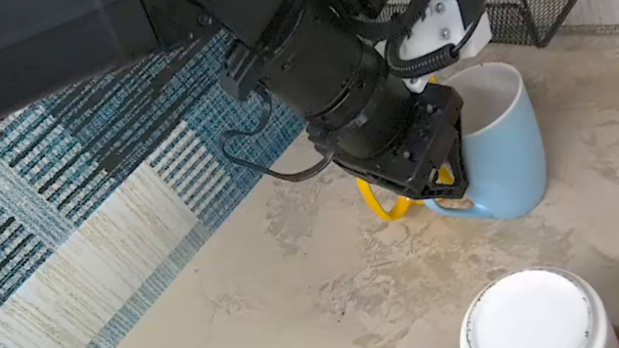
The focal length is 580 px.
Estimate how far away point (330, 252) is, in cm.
58.7
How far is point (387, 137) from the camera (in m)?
0.368
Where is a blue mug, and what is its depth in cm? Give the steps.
Location: (502, 201)
Edge pixels: (482, 217), (503, 64)
Apparent span = sqrt((503 - 482)^2 + (217 - 64)^2) = 154 px
Physical span ≈ 11.7 cm
Depth = focal length * physical span / apparent span = 580 * 11.7 / 154 = 44.1 cm
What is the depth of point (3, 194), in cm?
63.8
